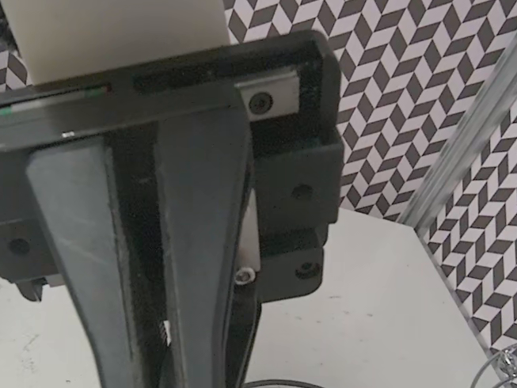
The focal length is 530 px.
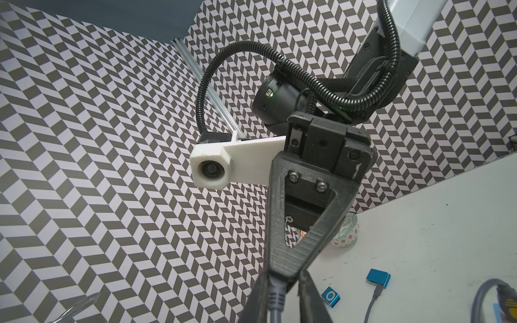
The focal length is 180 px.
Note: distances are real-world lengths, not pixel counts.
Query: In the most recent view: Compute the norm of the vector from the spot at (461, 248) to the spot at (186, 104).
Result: Around 0.813m, point to point.
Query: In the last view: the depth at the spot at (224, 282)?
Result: Estimated at 0.476m.
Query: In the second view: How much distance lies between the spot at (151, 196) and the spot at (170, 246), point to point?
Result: Looks like 0.122m.
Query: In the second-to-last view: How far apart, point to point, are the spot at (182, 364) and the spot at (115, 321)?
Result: Around 0.015m, point to point.
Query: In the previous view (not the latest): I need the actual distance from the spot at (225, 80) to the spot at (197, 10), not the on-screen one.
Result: Best guess: 0.016m.
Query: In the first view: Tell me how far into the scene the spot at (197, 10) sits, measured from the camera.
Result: Roughly 0.130m from the viewpoint.
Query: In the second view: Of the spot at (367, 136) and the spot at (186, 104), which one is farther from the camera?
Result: The spot at (186, 104) is the farther one.
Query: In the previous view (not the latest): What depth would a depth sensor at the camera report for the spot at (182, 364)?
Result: Close to 0.096m.
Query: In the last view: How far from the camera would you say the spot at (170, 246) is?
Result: 0.420m, roughly.
